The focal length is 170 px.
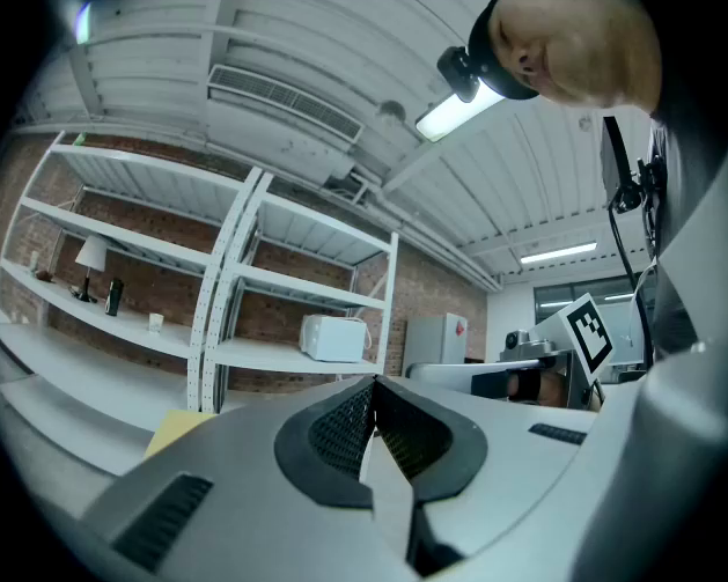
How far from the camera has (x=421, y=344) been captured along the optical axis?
187.6 centimetres

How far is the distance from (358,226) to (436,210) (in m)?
1.119

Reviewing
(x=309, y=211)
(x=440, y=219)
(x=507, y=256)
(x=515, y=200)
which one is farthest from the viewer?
(x=507, y=256)

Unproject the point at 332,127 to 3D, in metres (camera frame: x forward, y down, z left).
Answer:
(1.033, -1.240, 0.247)

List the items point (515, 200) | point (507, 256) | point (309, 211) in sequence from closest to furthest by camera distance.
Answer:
point (309, 211) < point (515, 200) < point (507, 256)

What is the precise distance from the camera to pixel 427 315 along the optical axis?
8.128 ft

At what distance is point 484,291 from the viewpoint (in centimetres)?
388.8

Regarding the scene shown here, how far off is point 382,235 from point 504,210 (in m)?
1.673

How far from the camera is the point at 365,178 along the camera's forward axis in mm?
1490

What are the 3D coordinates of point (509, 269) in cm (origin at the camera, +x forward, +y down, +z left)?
(327.1, -49.8, -331.7)

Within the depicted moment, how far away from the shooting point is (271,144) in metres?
1.139

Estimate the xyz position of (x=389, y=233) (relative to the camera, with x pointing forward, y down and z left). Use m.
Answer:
(2.267, -0.779, -0.340)

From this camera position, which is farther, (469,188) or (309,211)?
(469,188)

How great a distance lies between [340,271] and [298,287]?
93.6 centimetres

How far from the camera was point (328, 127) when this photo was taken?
1.023 metres

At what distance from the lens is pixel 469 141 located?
1137mm

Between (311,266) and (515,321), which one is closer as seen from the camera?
(311,266)

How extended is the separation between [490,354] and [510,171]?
388.9cm

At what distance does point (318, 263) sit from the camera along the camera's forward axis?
1.684m

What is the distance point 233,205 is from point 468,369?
3.592 feet

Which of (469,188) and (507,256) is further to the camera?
(507,256)

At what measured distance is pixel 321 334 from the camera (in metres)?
0.957

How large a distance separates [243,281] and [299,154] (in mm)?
1171
